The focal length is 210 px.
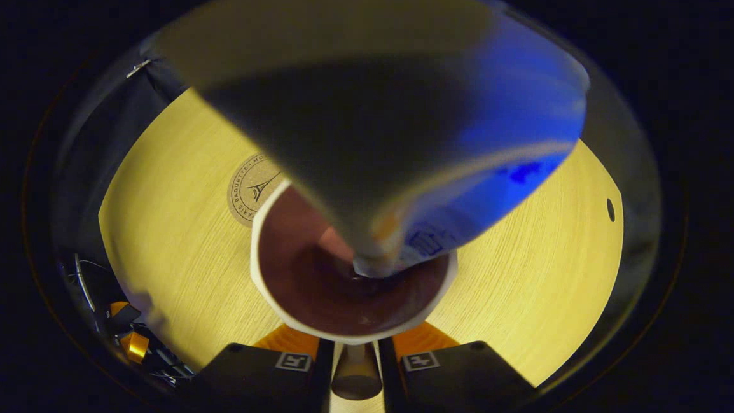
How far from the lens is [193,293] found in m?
0.142

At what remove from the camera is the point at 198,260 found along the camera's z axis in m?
0.155

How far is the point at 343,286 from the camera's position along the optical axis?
5.70 inches

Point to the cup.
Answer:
(264, 284)

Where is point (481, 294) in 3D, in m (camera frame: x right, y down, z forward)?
(0.106, 0.089, 0.150)

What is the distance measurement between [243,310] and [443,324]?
0.182 meters

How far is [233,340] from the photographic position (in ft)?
0.425

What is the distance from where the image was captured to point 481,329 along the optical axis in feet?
0.454

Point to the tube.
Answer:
[391, 124]

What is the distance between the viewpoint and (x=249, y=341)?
13.1 centimetres

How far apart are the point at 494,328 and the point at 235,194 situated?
0.997 ft

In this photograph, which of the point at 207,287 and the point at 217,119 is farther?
the point at 217,119

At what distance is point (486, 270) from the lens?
0.513 ft

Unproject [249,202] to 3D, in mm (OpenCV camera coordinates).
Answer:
(-113, -5, 175)

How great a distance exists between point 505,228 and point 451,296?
0.091 meters

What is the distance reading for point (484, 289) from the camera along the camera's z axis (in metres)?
0.151

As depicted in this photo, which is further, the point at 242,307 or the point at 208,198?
the point at 208,198

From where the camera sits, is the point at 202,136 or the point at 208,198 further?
the point at 202,136

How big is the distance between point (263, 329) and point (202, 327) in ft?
0.292

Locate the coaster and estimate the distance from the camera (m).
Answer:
(251, 184), 0.182 m
